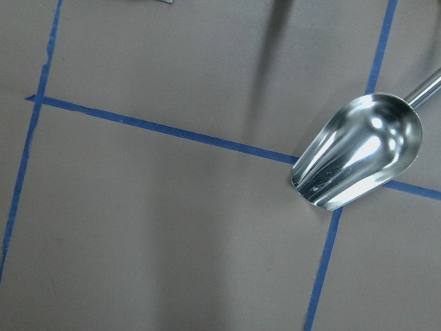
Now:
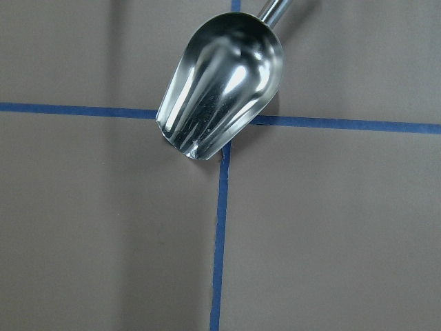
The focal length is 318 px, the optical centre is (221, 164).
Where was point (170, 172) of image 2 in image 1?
[288, 211]
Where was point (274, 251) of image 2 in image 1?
[365, 293]
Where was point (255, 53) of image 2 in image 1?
[392, 129]
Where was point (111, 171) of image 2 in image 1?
[236, 201]
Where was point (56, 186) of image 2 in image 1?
[186, 205]
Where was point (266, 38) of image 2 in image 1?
[406, 119]
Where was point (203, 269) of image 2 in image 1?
[301, 298]
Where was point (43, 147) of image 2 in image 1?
[179, 169]
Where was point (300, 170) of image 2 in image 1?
[401, 231]
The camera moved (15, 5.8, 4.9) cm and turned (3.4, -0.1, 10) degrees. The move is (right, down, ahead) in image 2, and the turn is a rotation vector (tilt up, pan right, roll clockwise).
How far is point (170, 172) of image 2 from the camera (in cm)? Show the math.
Same point in image 1: (288, 211)
Lens distortion: small
Without the rotation = (288, 211) rotated by (-3.4, 0.1, -10) degrees = (298, 218)
Disparity in x = 298 - 170 = 128 px
Pixels from centre = 298 - 221 = 77 px
Depth = (focal length * move right - pixels from centre * move ahead) / disparity = (318 * 15 - 77 * 4.9) / 128 = (4770 - 377.3) / 128 = 4392.7 / 128 = 34.3 cm
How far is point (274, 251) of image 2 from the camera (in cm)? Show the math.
Same point in image 1: (365, 293)
Lens distortion: small
Without the rotation = (365, 293) rotated by (-3.4, 0.1, -10) degrees = (392, 288)
Disparity in x = 392 - 274 = 118 px
Pixels from centre = 392 - 221 = 171 px
Depth = (focal length * move right - pixels from centre * move ahead) / disparity = (318 * 15 - 171 * 4.9) / 118 = (4770 - 837.9) / 118 = 3932.1 / 118 = 33.3 cm
